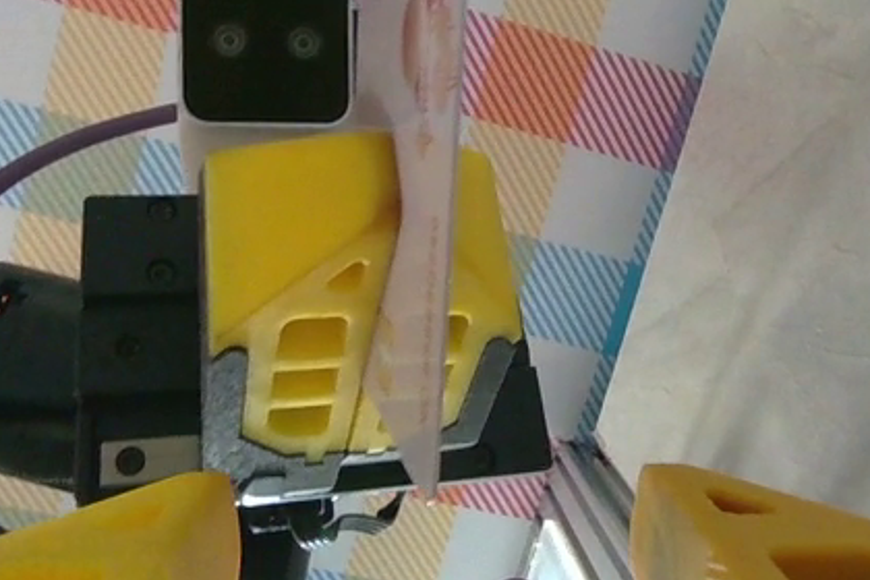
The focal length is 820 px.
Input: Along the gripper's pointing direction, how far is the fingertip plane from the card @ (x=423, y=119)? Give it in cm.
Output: Something like 3.4 centimeters.
